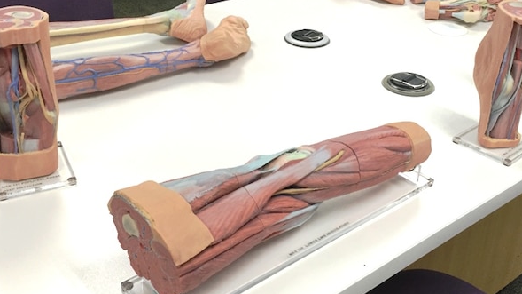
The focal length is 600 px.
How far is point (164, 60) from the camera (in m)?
1.198
